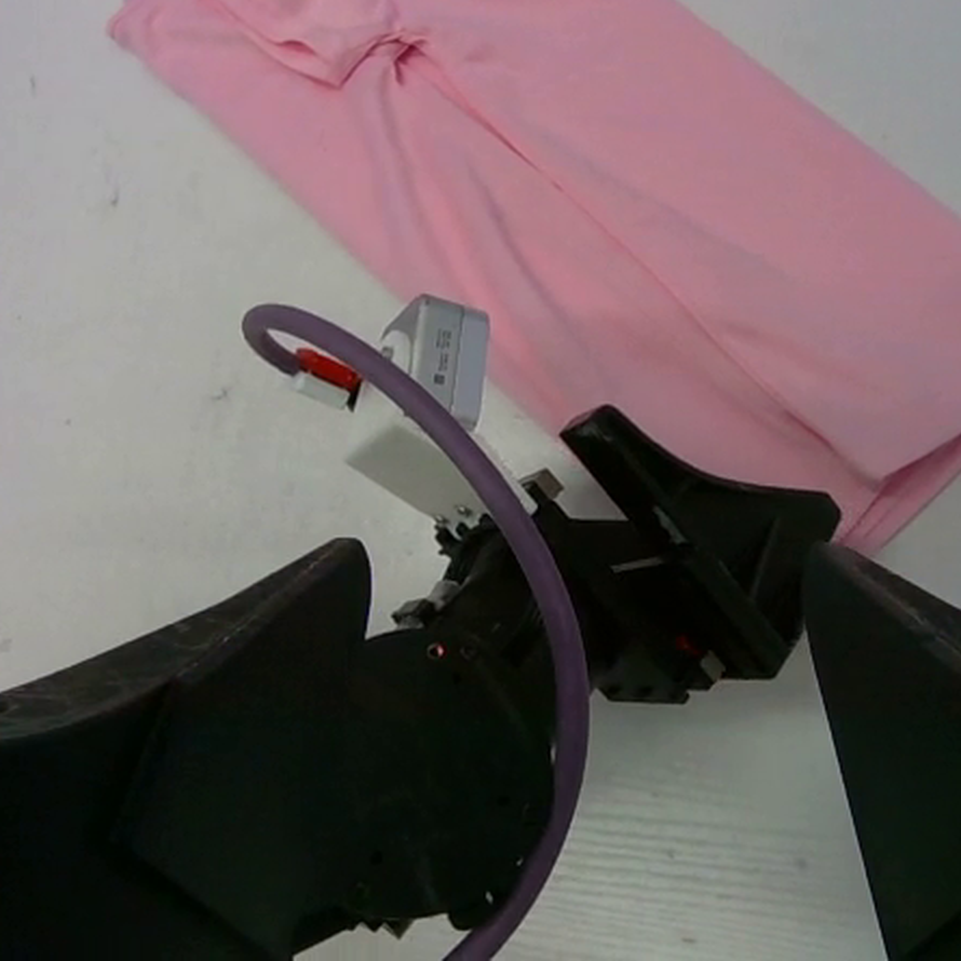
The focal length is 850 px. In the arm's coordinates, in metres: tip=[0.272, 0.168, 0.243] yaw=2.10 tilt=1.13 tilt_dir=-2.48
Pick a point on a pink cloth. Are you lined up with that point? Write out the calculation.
Pink cloth: pixel (519, 130)
Where the gripper would land if lowered straight down: (683, 592)
Gap right in the picture: about -0.106 m
Gap up in the picture: about 0.262 m
Picture right, in the arm's axes = (cos(yaw), sin(yaw)) = (cos(2.10), sin(2.10)) = (-0.505, 0.863)
Picture up, in the arm's axes = (-sin(yaw), cos(yaw)) = (-0.863, -0.505)
Move = gap right * picture right + gap up * picture up = -0.106 * (-0.505, 0.863) + 0.262 * (-0.863, -0.505) = (-0.173, -0.224) m
Goal = tip + move = (0.272, 0.168) + (-0.173, -0.224) = (0.099, -0.056) m
Distance to move = sqrt((-0.173)^2 + (-0.224)^2) = 0.283 m
Lined up (within 0.02 m)? 0.283 >= 0.02, so no
